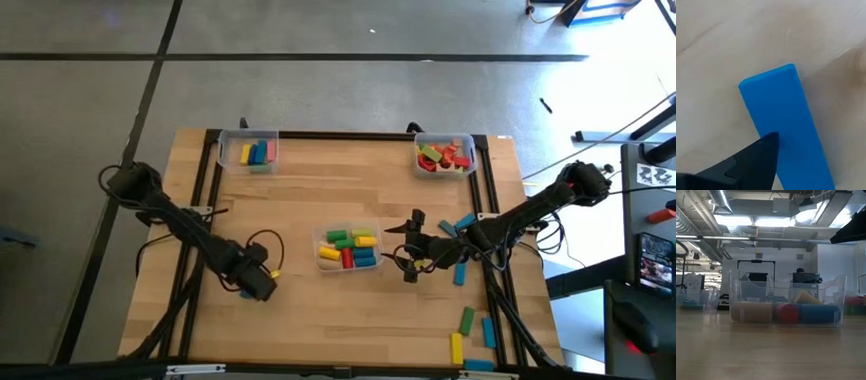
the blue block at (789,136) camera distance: 107 mm
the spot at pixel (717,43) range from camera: 112 mm
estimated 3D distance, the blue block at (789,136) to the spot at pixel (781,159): 15 mm
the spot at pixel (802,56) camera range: 111 mm
